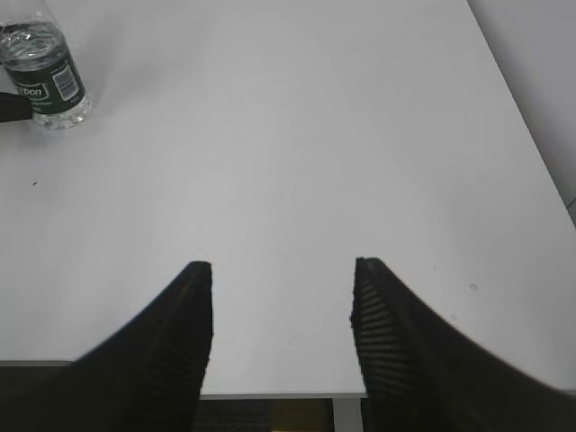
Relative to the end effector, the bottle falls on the left.
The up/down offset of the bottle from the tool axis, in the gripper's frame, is 0.002 m up.
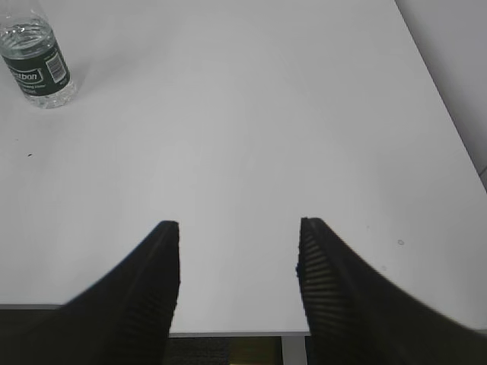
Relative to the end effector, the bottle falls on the left.
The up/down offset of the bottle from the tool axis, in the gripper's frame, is 0.004 m up.
